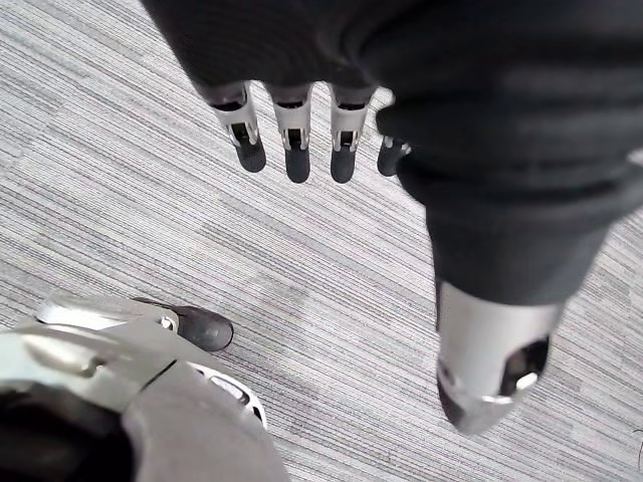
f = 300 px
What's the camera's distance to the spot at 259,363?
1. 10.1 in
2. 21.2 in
2.

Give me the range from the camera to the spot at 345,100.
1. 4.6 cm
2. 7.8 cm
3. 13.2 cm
3.

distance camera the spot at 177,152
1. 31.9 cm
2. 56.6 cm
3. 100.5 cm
2.

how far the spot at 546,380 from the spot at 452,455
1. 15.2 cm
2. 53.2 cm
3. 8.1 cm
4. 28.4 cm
4.

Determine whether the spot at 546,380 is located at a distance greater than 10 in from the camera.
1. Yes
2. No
1.

